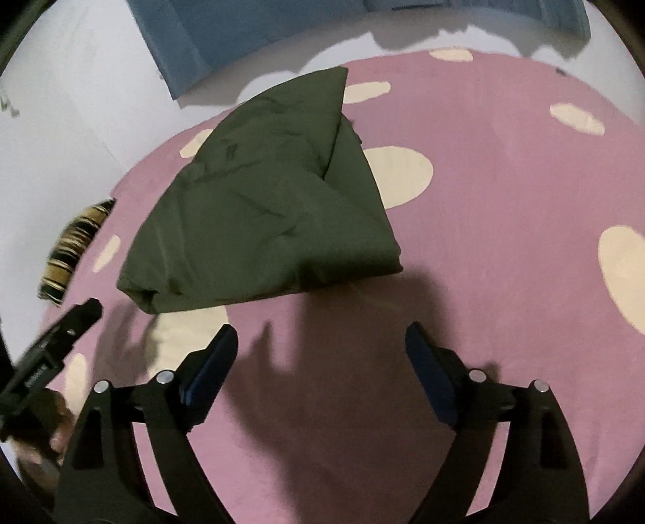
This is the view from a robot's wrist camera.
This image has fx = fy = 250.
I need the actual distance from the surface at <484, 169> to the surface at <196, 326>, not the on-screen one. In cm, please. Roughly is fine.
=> 28 cm
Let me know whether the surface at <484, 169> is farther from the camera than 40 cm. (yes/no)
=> no
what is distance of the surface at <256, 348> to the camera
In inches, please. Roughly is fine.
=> 6 in
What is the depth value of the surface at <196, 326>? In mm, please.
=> 185 mm
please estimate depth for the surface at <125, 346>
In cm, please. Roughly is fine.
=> 20 cm
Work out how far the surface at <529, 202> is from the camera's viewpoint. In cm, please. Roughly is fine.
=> 14 cm
